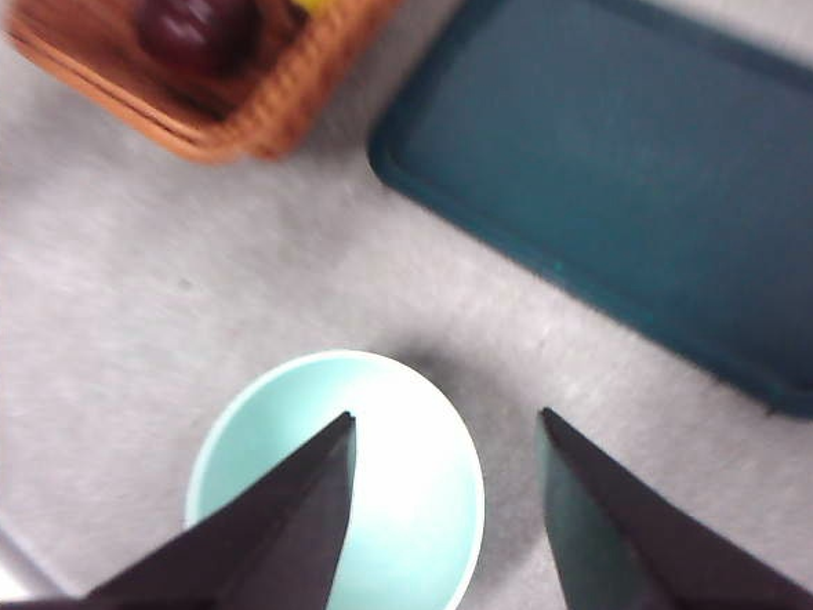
Question: Is less or more of the plum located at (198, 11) found on the photo's right half than on its left half?
Answer: less

Question: When the plum is dragged toward the photo's centre, which side of it leads, left or right?
Answer: right

